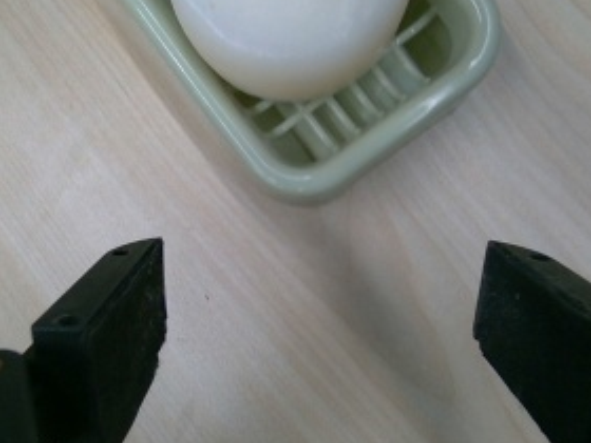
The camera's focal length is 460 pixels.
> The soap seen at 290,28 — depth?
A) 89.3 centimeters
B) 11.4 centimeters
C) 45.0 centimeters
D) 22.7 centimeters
B) 11.4 centimeters
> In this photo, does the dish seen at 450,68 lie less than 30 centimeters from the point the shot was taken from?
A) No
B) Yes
B) Yes
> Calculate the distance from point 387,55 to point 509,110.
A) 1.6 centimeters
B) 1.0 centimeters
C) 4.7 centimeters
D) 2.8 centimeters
C) 4.7 centimeters
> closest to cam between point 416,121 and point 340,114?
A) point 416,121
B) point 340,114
A) point 416,121
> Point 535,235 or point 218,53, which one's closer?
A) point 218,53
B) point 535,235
A) point 218,53
